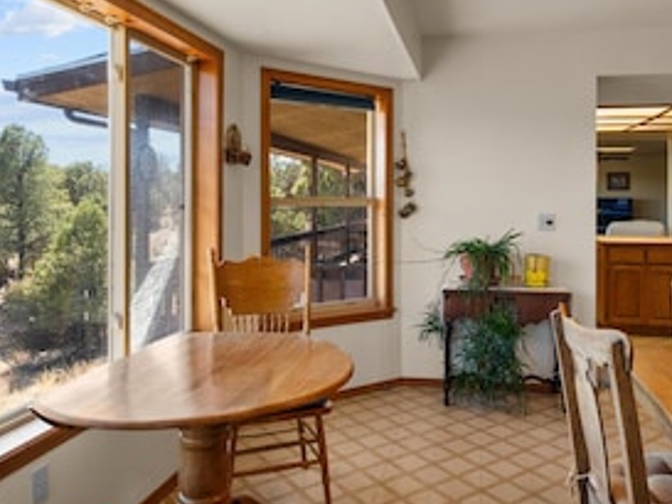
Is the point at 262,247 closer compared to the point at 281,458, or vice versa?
the point at 281,458

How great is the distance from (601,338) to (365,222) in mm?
2797

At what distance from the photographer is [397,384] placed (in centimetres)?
405

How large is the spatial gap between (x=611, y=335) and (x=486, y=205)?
2.71 m

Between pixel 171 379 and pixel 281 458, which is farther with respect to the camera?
pixel 281 458

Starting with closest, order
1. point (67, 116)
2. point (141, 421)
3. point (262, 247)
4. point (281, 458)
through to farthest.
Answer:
1. point (141, 421)
2. point (67, 116)
3. point (281, 458)
4. point (262, 247)

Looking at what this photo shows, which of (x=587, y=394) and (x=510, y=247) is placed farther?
(x=510, y=247)

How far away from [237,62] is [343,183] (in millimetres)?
1049

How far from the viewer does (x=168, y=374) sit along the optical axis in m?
1.83

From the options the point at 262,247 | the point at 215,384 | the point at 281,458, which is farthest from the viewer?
the point at 262,247

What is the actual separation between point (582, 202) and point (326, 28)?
80.9 inches

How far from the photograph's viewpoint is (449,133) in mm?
3885

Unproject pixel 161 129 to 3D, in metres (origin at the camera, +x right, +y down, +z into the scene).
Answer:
(-0.81, -0.61, 2.86)

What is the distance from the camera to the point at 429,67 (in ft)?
12.7

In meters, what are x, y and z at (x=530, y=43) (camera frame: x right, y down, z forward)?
(1.35, -1.44, 3.70)

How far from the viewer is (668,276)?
17.6 ft

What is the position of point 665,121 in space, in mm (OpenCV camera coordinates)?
(3495, -1382, 5545)

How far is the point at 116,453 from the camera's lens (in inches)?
92.8

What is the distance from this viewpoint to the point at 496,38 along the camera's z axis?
12.3 feet

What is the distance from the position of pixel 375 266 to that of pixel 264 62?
5.06 ft

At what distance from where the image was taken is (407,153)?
13.0 feet

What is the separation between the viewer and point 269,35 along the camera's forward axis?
10.00 feet

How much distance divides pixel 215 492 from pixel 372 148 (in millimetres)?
2709
